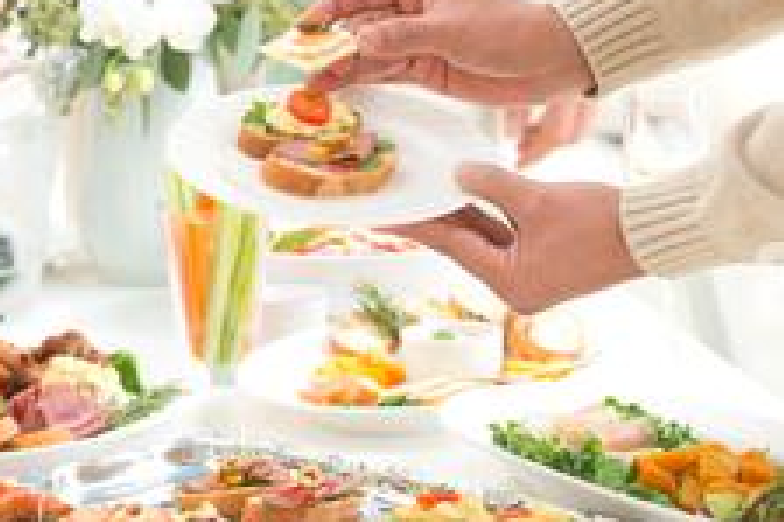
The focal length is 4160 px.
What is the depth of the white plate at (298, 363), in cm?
185.2
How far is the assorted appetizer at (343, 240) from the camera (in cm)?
205.3
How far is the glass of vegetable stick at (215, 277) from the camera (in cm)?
190.9
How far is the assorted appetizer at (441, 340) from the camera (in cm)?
188.0
